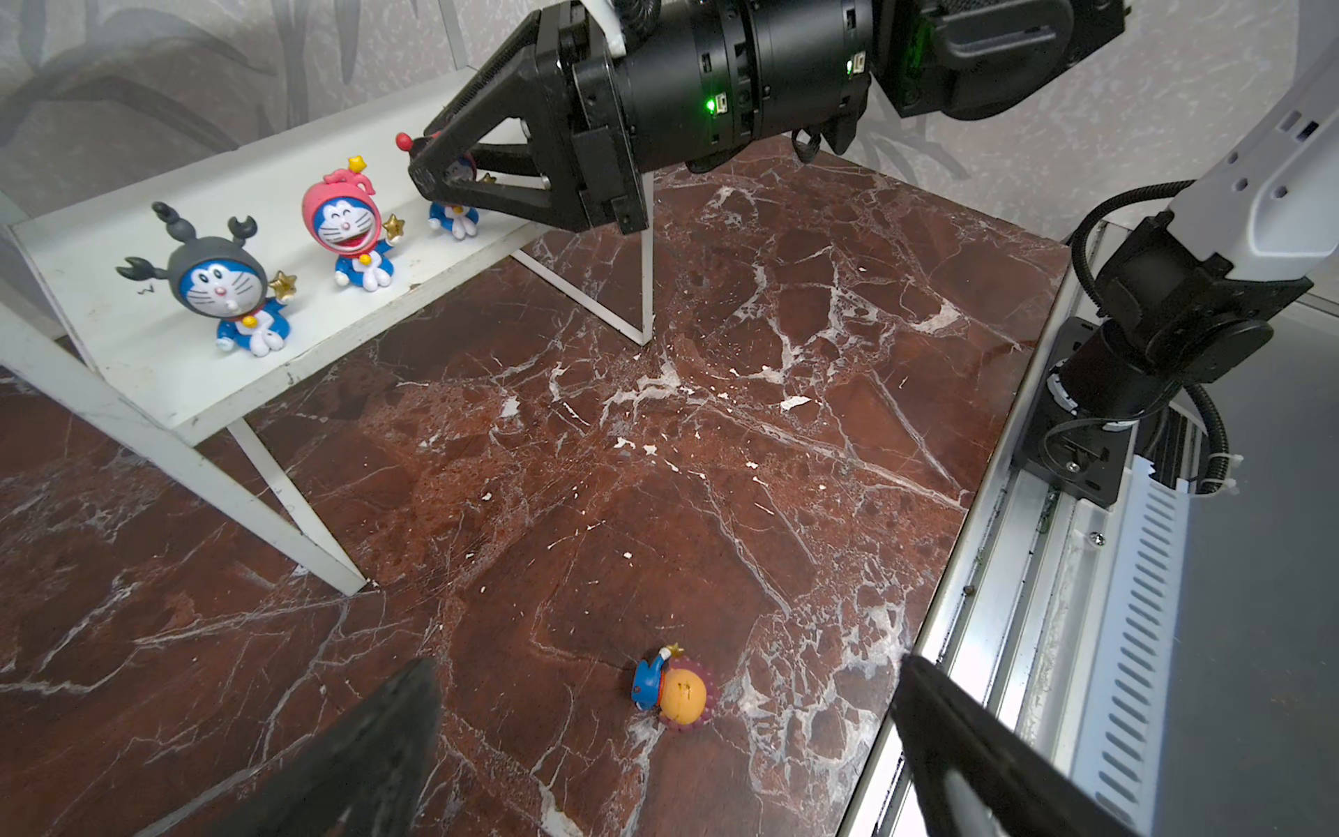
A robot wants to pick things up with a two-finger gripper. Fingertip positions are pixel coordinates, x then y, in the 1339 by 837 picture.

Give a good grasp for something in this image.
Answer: [[292, 229], [437, 250]]

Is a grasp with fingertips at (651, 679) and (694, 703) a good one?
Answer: No

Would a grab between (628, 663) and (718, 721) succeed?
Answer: Yes

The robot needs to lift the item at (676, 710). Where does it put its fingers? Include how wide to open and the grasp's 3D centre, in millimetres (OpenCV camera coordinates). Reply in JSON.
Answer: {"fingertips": [[658, 741], [694, 638]], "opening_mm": 55, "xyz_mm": [6, 150, 278]}

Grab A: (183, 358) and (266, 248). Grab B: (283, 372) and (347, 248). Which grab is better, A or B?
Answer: A

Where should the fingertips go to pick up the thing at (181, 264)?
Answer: [[190, 369], [275, 242]]

